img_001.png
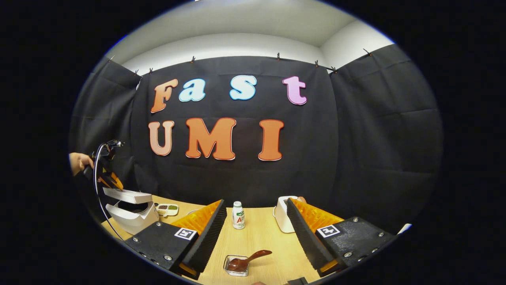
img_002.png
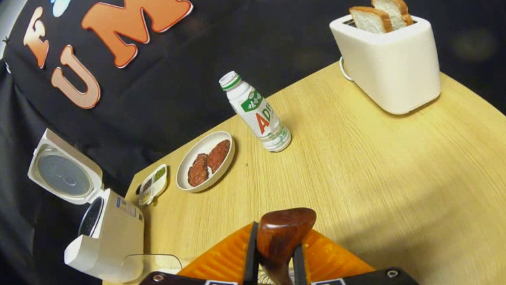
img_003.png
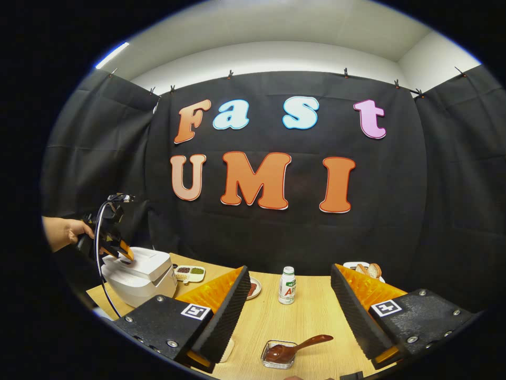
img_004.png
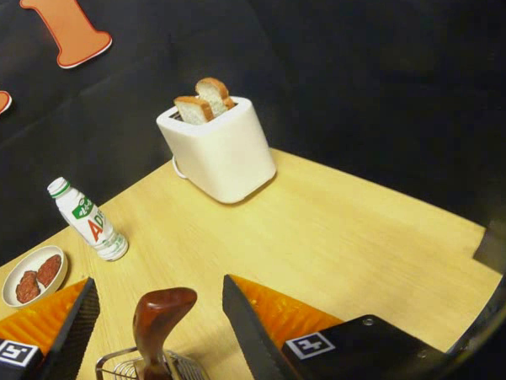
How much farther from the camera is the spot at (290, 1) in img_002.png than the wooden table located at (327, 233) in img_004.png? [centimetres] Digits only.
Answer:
10
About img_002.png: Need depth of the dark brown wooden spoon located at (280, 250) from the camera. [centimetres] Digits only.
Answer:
11
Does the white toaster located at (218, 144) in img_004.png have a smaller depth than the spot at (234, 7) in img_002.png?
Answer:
yep
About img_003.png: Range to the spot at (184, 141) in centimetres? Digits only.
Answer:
98
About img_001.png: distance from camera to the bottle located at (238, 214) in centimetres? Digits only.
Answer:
50
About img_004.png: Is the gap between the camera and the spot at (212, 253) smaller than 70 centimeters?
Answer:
yep
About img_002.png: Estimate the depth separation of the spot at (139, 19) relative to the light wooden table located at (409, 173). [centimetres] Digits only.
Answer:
26
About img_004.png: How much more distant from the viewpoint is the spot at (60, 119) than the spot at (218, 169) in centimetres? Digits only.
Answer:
12
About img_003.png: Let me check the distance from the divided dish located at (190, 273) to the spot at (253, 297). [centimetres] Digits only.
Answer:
35
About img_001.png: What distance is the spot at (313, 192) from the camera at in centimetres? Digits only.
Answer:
83
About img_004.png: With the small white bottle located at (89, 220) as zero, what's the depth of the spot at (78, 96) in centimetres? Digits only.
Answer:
15
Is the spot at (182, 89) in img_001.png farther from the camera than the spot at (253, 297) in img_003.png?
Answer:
yep
